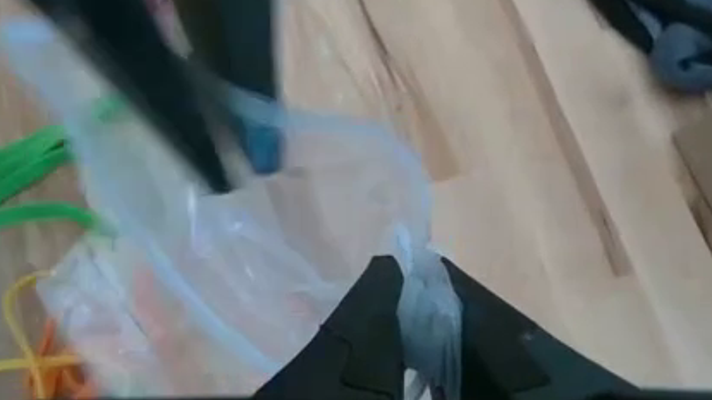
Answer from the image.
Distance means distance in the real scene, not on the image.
Between pixel (659, 261) and pixel (193, 9), how far is it?

23.9 cm.

Please verify whether the lens is less than 30 cm from pixel (380, 258).

Yes.

Identify whichever of pixel (659, 261) and pixel (193, 9) lies farther from the camera.

Pixel (659, 261).

